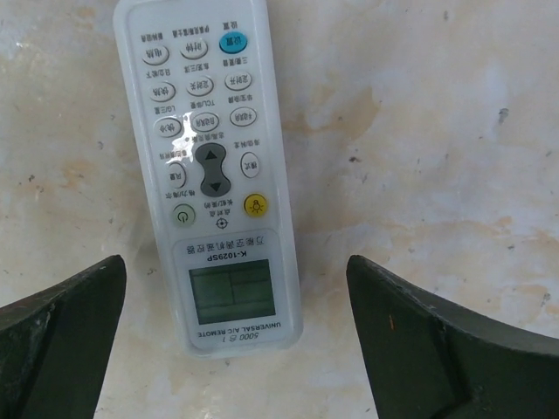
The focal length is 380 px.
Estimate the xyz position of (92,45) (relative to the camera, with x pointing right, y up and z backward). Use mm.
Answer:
(-70, 61, -134)

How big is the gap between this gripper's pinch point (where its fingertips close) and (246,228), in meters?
0.02

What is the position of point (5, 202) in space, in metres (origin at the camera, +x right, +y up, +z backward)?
(-0.111, 0.003, -0.143)

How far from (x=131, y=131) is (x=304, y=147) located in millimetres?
68

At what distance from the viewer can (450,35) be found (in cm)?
14.7

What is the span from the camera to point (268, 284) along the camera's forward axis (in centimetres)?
13.7

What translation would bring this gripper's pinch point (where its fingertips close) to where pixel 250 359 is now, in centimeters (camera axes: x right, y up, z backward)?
(0.4, -4.6, -2.1)

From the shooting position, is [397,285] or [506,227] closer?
[397,285]

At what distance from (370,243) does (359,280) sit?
0.03 metres

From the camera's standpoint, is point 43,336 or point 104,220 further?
point 104,220

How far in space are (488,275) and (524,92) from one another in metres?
0.08

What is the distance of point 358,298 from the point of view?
0.14 meters

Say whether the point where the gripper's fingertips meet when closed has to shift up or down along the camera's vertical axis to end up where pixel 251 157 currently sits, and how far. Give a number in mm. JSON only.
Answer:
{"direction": "up", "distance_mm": 39}

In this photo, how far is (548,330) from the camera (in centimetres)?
18.0

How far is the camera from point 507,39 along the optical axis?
149 mm

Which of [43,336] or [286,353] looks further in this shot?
[286,353]

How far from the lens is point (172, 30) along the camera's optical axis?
0.12 m

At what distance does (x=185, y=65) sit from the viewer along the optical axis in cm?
11.8

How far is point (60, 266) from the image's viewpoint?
0.15 m

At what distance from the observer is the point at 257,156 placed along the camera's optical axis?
12.7 cm

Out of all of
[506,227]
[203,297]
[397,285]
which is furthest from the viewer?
[506,227]

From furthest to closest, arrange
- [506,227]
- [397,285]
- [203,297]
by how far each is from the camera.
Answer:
[506,227]
[203,297]
[397,285]

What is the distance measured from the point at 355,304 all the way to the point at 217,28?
4.17 inches

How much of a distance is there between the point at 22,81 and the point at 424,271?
17.9 centimetres

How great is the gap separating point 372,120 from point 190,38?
0.07 metres

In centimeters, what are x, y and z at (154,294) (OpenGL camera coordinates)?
(-5.4, -3.7, -15.8)

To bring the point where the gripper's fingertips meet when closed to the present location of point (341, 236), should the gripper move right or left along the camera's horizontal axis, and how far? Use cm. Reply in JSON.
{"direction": "right", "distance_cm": 4.2}
